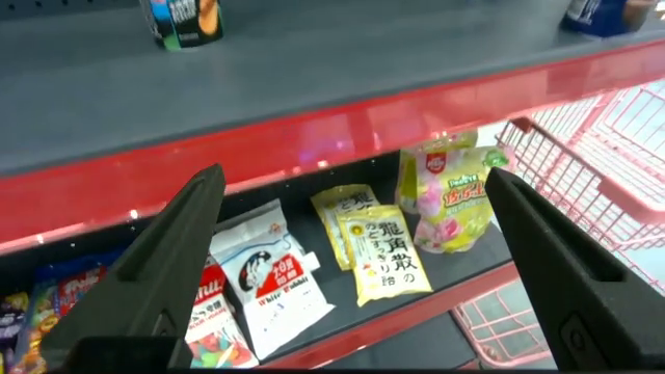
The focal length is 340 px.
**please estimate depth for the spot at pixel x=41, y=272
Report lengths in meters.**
The spot at pixel x=41, y=272 sits about 0.568 meters away.

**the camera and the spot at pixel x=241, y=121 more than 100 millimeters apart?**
yes

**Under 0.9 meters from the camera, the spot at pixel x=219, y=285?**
yes

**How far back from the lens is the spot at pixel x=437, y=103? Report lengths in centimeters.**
26.1 centimeters.

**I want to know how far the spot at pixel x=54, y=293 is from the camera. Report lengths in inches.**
21.3 inches from the camera.

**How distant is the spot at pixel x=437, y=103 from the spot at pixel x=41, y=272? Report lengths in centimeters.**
Somewhere around 67.6 centimeters.

